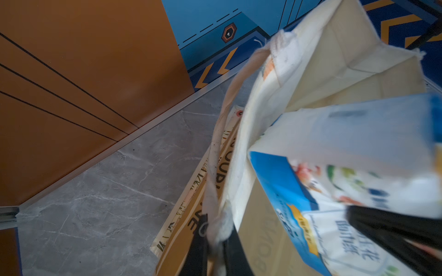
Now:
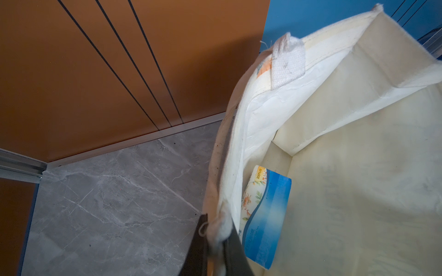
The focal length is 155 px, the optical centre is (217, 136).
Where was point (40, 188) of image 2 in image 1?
[19, 230]
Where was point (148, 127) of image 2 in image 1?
[106, 142]
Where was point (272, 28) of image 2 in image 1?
[178, 20]
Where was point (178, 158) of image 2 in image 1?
[139, 162]
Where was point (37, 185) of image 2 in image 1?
[16, 228]
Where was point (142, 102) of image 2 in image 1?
[85, 123]
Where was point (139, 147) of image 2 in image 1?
[101, 164]
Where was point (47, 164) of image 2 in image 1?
[19, 207]
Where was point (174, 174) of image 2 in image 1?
[139, 177]
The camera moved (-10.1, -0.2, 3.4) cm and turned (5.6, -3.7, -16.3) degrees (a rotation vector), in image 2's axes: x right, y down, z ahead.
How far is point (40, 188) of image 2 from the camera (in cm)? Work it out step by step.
Match in image 1: (19, 230)
Lens distortion: small, but non-square pixels can throw off triangulation
Estimated depth ≈ 38.2 cm
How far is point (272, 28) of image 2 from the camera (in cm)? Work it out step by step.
Match in image 1: (178, 20)
Lens distortion: small, but non-square pixels can throw off triangulation
Estimated depth ≈ 28.7 cm
